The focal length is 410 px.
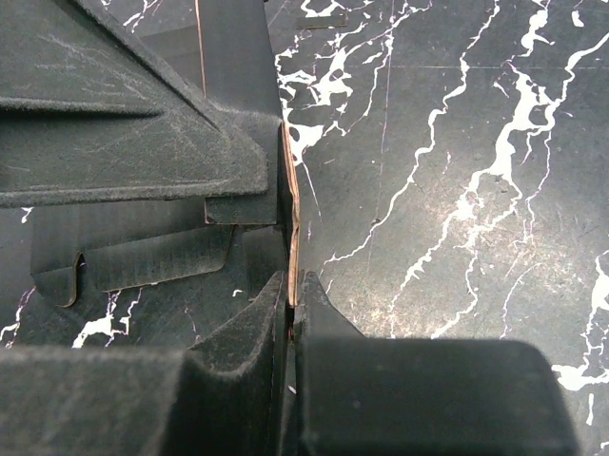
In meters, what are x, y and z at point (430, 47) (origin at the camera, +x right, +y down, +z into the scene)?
(0.070, -0.100, 0.226)

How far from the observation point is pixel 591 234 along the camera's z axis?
17.8 centimetres

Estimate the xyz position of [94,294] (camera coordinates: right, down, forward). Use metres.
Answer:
(-0.101, 0.032, 0.200)

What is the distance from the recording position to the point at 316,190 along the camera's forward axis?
0.669 feet

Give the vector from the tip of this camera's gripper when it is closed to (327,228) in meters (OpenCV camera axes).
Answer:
(0.015, -0.019, 0.047)

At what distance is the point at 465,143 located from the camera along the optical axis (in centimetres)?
20.2

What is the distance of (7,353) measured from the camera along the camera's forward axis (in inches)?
1.35

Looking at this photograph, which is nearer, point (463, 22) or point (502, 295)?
point (502, 295)

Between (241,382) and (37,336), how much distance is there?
18.7cm

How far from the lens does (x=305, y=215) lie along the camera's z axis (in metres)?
0.200

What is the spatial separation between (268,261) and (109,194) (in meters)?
0.097

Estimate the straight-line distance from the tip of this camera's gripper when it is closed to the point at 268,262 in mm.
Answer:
46

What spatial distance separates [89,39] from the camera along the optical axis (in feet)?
0.341

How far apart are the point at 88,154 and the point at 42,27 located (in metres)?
0.031

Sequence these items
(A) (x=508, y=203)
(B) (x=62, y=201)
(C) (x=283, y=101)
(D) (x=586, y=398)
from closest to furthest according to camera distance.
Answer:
(B) (x=62, y=201)
(D) (x=586, y=398)
(A) (x=508, y=203)
(C) (x=283, y=101)

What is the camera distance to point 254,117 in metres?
0.128

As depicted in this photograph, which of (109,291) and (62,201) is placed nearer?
(62,201)

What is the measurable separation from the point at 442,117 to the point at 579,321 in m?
0.113

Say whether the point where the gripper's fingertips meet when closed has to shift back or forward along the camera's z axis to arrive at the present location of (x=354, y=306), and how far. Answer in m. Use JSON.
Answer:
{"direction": "forward", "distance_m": 0.032}

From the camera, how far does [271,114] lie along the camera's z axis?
129 millimetres

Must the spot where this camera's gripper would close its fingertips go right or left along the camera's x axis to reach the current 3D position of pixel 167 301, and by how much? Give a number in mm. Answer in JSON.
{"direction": "left", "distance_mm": 60}

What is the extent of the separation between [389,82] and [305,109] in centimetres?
4.8

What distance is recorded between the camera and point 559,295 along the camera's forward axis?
0.559 ft

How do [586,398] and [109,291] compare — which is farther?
[109,291]

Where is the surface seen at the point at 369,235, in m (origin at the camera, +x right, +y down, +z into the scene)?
(0.031, 0.003, 0.192)

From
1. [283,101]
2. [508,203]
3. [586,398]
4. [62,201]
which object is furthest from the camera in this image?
[283,101]

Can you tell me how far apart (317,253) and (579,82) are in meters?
0.160
